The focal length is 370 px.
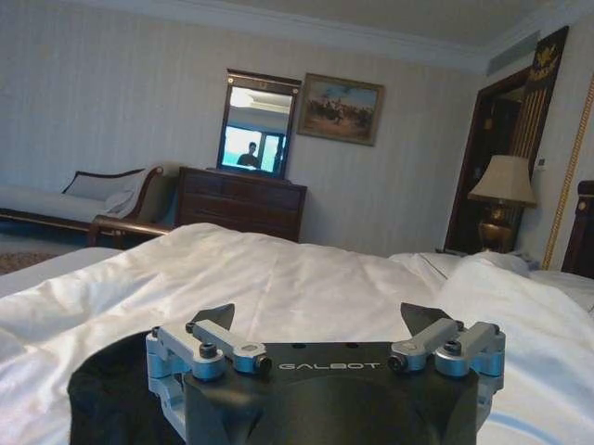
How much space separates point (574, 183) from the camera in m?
2.180

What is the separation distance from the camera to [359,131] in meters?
3.731

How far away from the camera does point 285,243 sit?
67.97 inches

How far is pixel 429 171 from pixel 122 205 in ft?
9.733

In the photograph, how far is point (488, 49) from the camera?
3.508 metres

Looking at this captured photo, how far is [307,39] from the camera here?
361.4cm

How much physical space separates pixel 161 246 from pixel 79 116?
125.69 inches

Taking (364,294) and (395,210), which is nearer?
(364,294)

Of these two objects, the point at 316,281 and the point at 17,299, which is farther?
the point at 316,281

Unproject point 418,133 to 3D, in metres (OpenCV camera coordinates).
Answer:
(1.236, -0.950, 3.737)

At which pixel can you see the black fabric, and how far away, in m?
(111, 394), 0.473 m

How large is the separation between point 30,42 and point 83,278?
404.7 centimetres

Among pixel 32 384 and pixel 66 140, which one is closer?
pixel 32 384

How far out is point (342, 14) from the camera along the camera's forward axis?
336.5 cm

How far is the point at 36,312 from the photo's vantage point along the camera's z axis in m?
0.636

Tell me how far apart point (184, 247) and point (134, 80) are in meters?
3.005

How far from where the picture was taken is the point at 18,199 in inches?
122.02

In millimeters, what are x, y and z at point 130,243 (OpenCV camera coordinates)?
(-1536, 154, 3364)
